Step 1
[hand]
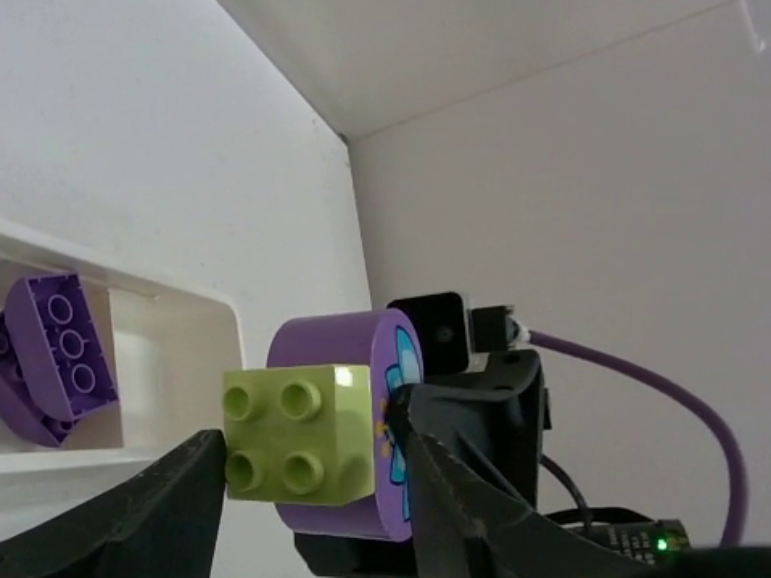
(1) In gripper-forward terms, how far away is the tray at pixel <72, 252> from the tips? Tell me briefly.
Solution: 13.4 cm or so.
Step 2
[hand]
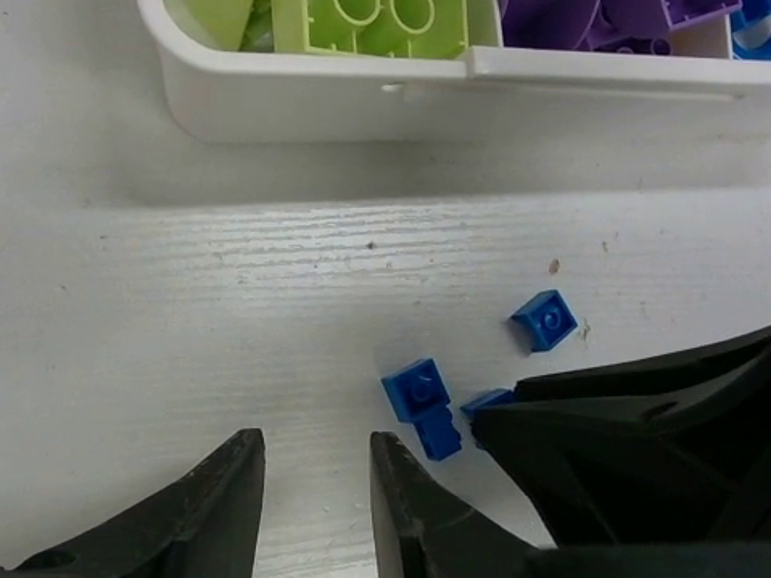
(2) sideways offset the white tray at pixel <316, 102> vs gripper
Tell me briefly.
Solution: Should be 0.2 cm to the left.
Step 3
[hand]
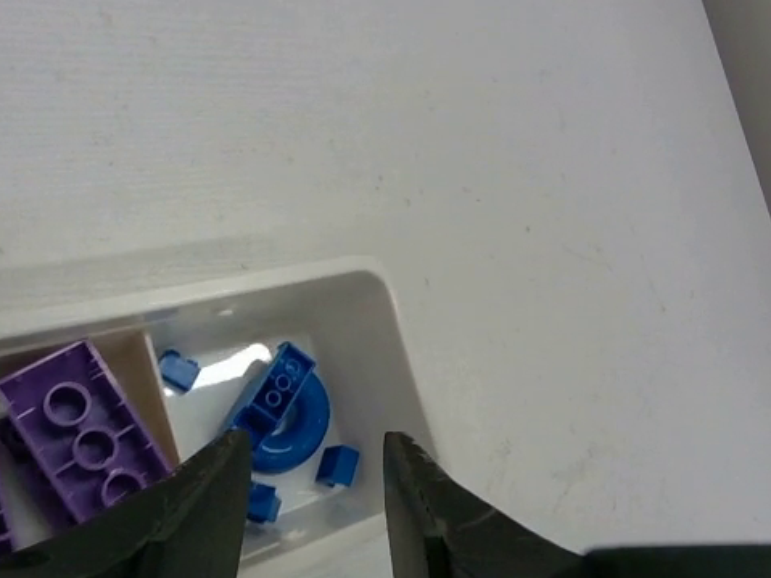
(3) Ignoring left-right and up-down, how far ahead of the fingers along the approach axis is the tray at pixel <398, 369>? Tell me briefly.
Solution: 7.3 cm ahead.
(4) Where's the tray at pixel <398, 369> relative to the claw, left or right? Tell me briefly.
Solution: Right.
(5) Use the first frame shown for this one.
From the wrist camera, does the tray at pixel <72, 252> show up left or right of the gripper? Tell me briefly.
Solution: Left!
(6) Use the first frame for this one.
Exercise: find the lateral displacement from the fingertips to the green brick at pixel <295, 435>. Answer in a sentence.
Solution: It's 0.6 cm to the left.
